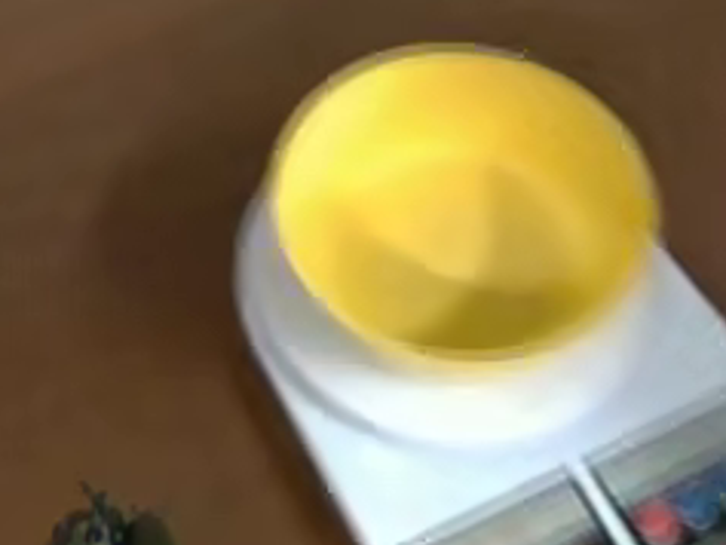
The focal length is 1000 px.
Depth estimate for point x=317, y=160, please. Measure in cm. approximately 35.8 cm
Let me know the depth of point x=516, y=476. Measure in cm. approximately 35.8 cm
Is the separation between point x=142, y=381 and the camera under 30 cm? no
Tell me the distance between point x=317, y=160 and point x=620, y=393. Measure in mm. approximately 131 mm
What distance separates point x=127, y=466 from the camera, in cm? approximately 37.5 cm
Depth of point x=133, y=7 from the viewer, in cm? approximately 48.8 cm
